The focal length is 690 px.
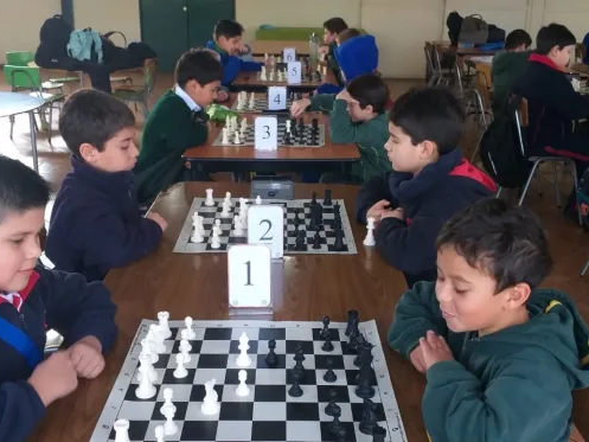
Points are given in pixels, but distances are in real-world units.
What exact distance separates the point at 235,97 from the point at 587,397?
3.86 meters

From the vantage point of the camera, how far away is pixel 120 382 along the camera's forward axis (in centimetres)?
130

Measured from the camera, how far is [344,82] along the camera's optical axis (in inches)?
200

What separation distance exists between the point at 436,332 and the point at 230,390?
458 millimetres

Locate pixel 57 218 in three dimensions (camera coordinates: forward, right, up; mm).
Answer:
(1952, -671, 7)

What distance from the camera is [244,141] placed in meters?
3.36

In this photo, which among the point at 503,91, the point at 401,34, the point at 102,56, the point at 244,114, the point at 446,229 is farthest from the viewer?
the point at 401,34

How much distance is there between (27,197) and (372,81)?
2318 millimetres

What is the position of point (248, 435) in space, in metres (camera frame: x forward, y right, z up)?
(1.14, -0.08, -0.36)

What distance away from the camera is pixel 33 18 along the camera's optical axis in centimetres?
1075

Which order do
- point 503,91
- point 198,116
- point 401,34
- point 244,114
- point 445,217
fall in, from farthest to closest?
point 401,34, point 503,91, point 244,114, point 198,116, point 445,217

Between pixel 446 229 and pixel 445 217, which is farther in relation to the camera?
pixel 445 217

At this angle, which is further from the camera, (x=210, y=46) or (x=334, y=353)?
(x=210, y=46)

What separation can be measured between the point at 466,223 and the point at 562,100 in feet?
11.1

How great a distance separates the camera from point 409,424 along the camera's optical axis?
3.88 feet

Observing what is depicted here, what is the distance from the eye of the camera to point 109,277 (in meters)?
1.81

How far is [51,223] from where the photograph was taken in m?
1.97

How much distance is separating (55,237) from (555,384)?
141 centimetres

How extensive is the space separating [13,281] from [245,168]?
6.41 ft

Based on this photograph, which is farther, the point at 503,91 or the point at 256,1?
the point at 256,1

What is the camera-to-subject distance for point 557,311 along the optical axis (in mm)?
1236

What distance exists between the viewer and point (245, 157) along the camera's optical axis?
3.07 metres

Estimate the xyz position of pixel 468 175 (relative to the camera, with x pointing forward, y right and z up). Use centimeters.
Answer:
(199, 51, 13)
